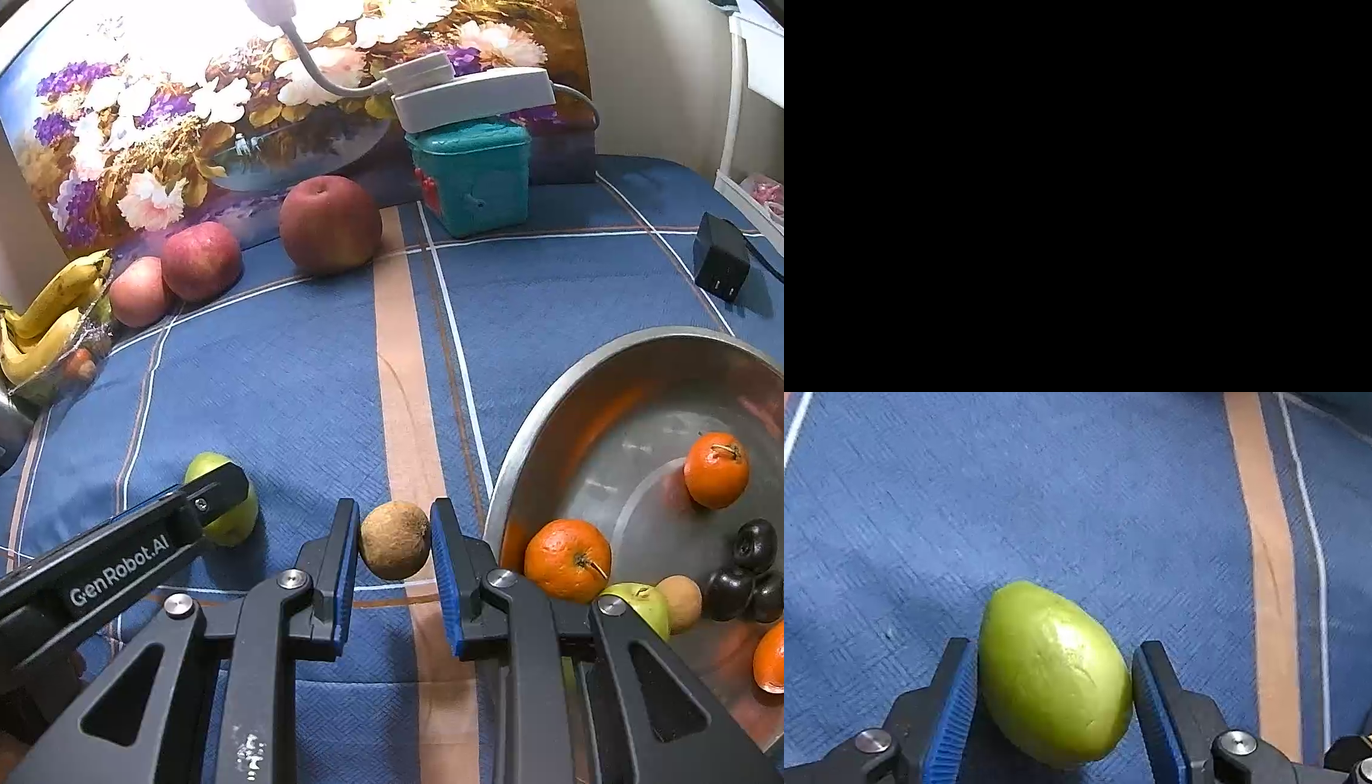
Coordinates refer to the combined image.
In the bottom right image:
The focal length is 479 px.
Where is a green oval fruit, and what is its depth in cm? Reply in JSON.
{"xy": [1054, 681], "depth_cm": 11.4}
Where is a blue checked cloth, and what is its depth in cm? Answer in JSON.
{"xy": [884, 460], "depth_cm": 16.5}
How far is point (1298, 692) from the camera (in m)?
0.176
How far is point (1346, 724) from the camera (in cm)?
17.9
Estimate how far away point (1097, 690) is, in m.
0.114
